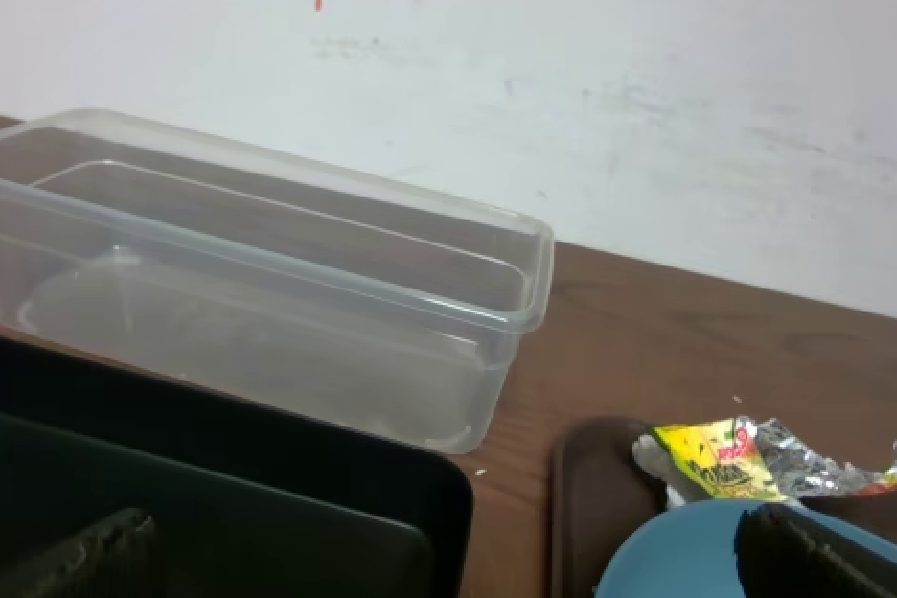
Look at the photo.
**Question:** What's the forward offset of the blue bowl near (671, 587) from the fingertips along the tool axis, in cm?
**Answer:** Around 10.5 cm.

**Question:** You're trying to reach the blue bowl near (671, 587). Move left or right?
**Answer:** Right.

